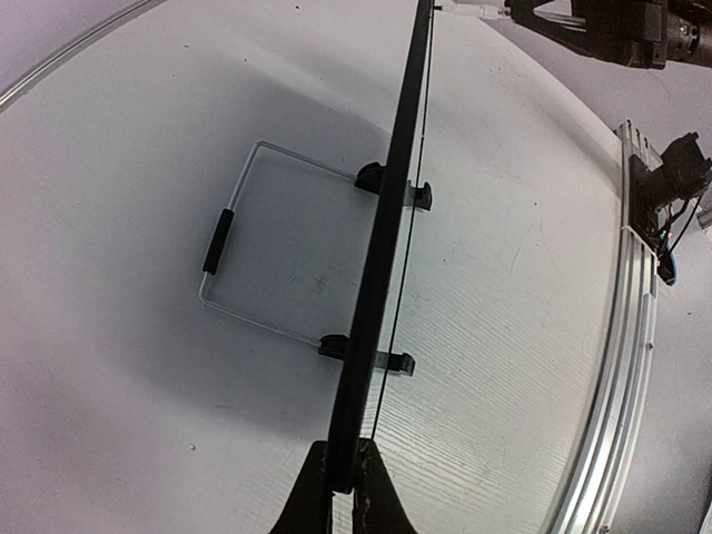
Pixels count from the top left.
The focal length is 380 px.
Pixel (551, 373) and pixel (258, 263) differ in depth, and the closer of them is pixel (258, 263).
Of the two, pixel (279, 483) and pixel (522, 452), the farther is pixel (522, 452).
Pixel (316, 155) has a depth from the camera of 0.347 m.
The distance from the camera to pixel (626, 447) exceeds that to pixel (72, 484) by 0.132 m.
